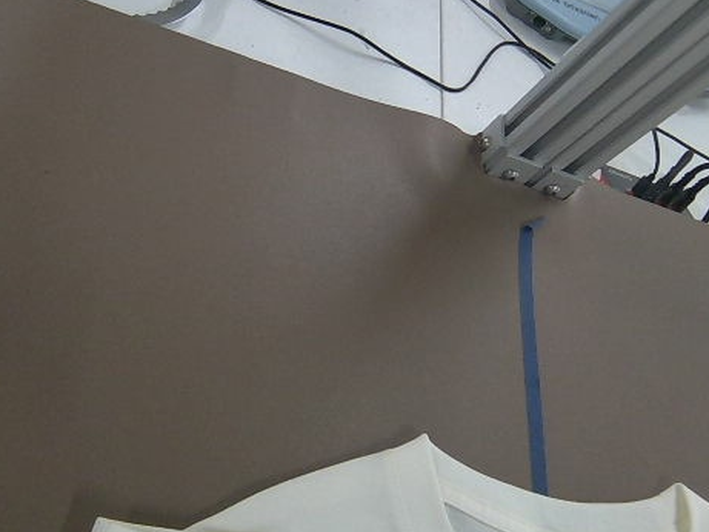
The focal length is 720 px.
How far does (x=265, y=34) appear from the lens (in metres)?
0.588

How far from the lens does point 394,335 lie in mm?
383

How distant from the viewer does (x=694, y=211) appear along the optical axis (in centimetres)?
68.1

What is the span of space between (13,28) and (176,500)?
0.253m

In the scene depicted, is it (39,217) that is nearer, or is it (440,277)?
(39,217)

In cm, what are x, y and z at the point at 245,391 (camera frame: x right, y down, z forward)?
(-5.1, 5.9, 33.2)

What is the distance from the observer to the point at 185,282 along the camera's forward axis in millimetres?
342

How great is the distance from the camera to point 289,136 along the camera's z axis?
41.1 centimetres

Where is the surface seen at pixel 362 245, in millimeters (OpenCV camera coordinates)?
(4, -12, 400)

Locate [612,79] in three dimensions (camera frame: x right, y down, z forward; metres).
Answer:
(0.137, -0.099, 0.391)

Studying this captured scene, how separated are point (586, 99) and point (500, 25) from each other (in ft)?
1.194

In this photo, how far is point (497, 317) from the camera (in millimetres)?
420

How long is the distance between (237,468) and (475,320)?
6.53 inches

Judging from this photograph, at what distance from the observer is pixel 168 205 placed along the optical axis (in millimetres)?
356

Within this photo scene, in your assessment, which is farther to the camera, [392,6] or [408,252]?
[392,6]

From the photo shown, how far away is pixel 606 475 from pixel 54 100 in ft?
1.169

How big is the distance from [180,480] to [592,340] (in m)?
0.266

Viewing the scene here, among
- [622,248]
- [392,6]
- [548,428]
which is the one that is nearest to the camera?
[548,428]

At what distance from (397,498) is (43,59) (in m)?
0.284

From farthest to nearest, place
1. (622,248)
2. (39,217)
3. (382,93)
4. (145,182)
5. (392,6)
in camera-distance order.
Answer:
1. (392,6)
2. (382,93)
3. (622,248)
4. (145,182)
5. (39,217)

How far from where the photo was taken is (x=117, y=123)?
364mm

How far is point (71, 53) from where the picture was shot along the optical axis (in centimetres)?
37.0

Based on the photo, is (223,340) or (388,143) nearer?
(223,340)
